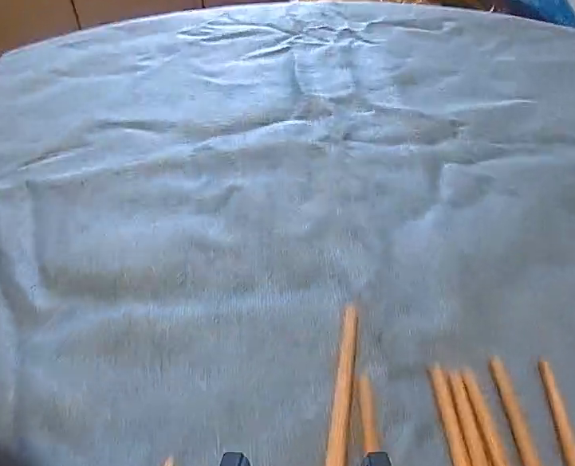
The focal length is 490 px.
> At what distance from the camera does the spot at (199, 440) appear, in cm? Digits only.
17.6
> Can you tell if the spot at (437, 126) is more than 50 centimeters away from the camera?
no
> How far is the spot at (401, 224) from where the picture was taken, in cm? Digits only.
24.6
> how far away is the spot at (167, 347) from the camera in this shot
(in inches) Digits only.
8.0
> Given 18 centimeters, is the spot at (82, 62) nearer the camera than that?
no
